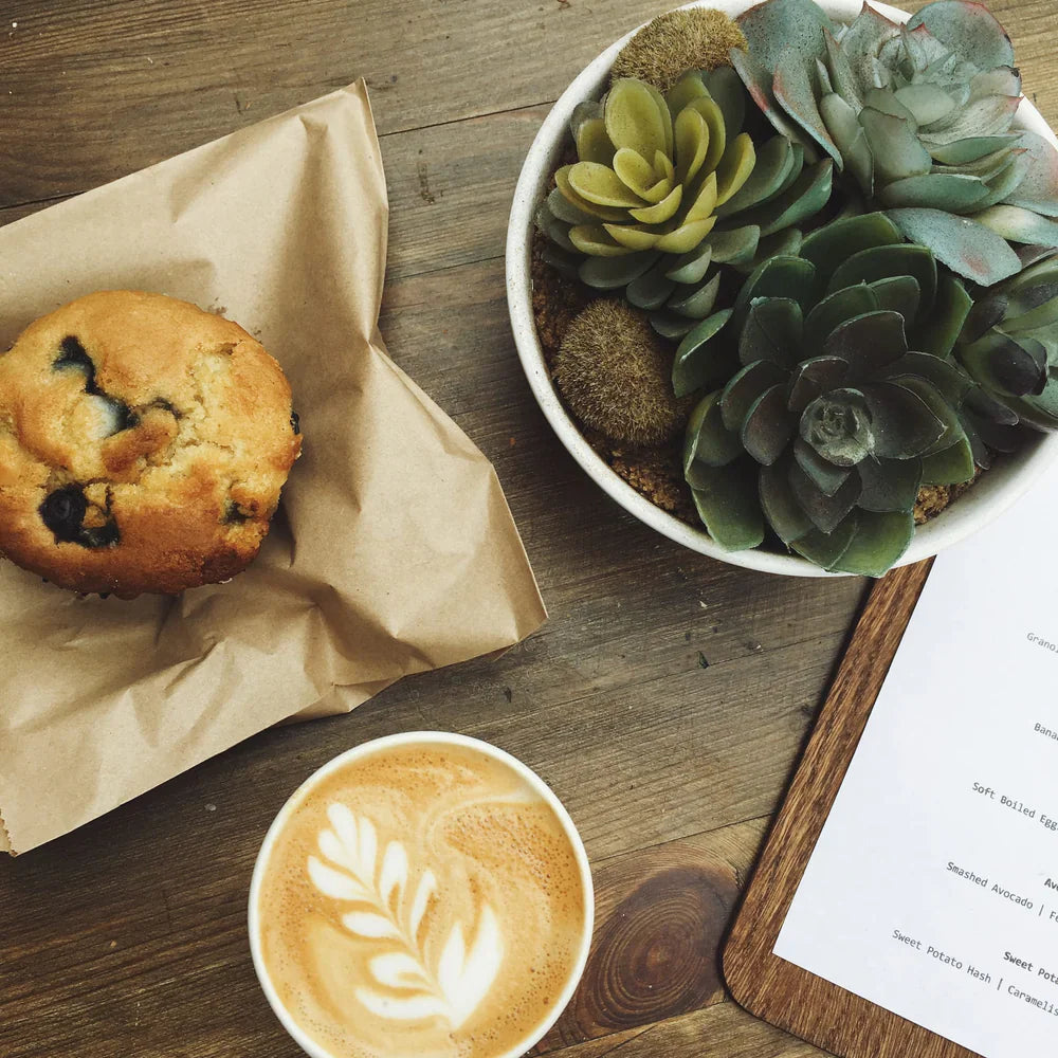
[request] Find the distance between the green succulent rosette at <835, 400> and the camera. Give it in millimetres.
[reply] 382 millimetres.
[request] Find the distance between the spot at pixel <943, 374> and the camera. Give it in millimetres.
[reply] 378 millimetres.
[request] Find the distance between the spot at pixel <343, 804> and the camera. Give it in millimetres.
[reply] 424 millimetres.
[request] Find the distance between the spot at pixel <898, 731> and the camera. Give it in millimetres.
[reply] 476 millimetres.
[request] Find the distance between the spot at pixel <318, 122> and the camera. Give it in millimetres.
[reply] 445 millimetres.
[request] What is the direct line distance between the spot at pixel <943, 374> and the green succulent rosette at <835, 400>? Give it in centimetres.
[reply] Around 2.8 centimetres, point to point.
